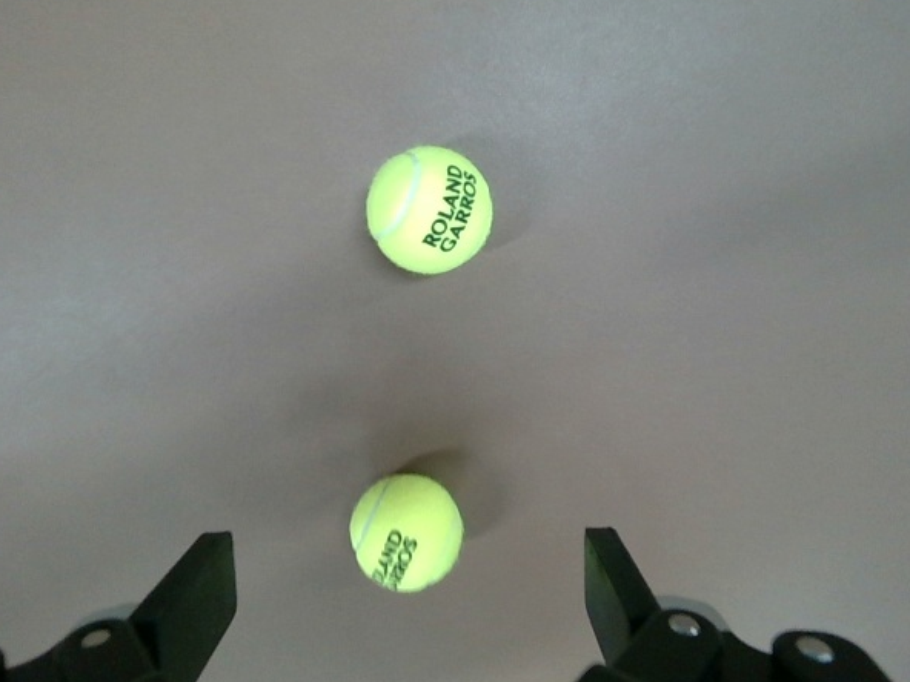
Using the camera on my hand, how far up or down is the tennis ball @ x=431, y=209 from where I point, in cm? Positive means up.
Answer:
+10.0
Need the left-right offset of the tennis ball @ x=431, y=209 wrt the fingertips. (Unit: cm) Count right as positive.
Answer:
+0.3
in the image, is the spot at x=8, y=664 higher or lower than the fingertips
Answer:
lower
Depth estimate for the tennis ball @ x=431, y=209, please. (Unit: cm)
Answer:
29.8
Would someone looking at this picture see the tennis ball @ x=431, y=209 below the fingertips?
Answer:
no
